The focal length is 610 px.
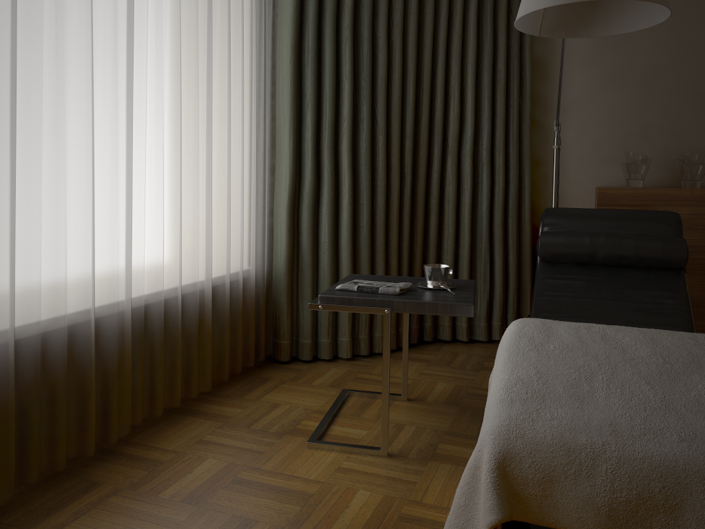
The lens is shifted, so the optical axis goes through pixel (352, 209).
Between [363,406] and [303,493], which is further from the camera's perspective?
[363,406]

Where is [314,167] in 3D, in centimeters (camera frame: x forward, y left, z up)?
(296, 19, 21)

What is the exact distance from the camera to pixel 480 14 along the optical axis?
133 inches

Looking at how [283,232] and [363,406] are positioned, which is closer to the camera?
[363,406]

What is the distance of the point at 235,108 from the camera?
8.71 feet

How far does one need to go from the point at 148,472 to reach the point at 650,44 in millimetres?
3322

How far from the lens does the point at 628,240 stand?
2459 mm

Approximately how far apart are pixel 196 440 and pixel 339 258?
1.20 meters

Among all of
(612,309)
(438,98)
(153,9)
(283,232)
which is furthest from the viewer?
(438,98)

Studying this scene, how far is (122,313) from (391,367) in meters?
1.41

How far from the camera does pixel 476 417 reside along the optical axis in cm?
236

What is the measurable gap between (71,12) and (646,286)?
2275 millimetres

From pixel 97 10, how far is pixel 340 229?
1531mm

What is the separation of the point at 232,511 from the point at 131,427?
2.38 ft

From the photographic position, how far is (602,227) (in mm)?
2634

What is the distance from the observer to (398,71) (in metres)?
3.14

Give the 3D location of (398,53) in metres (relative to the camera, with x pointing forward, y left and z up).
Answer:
(3.13, -0.24, 0.81)

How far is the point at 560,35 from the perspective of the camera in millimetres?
2096

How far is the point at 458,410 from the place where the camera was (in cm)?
242

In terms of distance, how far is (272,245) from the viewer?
300 cm

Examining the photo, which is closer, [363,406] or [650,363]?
[650,363]

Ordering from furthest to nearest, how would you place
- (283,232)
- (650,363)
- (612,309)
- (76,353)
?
(283,232)
(612,309)
(76,353)
(650,363)

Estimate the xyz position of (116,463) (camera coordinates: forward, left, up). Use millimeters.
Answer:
(1919, 744, -802)
